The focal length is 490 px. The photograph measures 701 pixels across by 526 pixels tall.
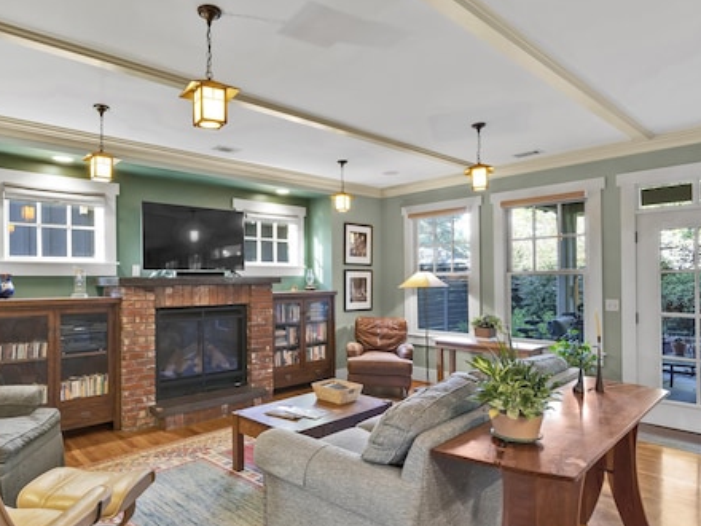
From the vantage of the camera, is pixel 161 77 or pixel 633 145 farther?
pixel 633 145

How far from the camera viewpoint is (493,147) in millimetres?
4877

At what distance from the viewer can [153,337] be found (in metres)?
4.40

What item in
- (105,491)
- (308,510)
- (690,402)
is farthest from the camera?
(690,402)

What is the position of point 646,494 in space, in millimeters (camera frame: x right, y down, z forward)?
(1844, 1463, 3193)

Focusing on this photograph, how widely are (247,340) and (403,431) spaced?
358 centimetres

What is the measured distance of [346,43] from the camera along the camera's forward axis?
2.62 meters

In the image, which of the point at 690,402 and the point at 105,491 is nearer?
the point at 105,491

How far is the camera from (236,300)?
16.8ft

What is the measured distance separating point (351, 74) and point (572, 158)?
308 centimetres

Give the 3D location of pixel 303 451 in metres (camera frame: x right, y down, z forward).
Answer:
(-0.22, 0.85, 2.16)

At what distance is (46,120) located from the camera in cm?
368

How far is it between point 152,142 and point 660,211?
4.64 meters

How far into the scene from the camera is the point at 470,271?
599cm

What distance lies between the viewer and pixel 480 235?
232 inches

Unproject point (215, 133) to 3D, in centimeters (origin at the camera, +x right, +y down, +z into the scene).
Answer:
(-116, -111, 413)

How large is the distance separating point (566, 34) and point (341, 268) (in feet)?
13.7

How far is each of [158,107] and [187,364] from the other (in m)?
2.54

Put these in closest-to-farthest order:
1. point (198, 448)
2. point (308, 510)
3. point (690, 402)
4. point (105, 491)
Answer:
point (105, 491), point (308, 510), point (198, 448), point (690, 402)

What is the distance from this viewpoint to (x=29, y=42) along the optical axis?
7.79 ft

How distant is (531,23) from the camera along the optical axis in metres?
2.51

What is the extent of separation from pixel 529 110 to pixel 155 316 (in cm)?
363
